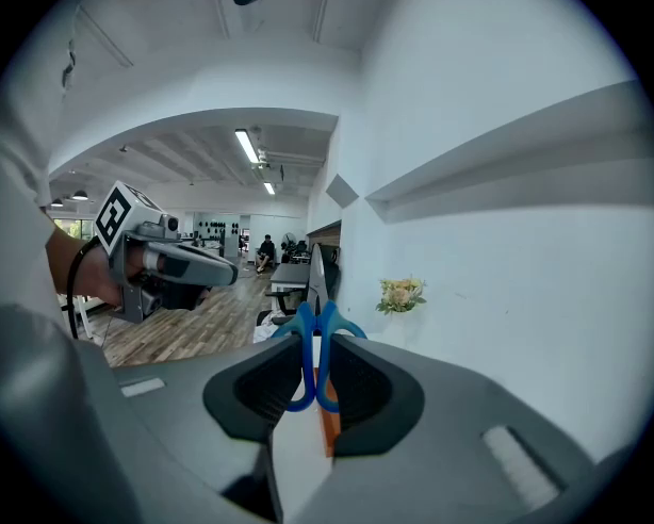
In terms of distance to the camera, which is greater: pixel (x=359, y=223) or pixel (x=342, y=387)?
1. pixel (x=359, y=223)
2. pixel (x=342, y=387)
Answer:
1.
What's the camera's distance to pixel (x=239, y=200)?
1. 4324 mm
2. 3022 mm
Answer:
1.
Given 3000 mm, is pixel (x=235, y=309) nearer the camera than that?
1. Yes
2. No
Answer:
1.
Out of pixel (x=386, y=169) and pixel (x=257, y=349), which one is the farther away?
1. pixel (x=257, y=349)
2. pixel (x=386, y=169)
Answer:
2.
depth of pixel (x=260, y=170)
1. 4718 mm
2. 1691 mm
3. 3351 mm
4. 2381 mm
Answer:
3.
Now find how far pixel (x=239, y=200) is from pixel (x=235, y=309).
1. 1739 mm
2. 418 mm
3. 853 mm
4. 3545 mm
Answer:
4.
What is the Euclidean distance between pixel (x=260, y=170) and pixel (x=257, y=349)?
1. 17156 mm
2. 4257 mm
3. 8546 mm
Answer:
2.
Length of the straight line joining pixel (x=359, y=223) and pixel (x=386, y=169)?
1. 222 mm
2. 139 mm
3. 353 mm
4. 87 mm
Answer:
3.
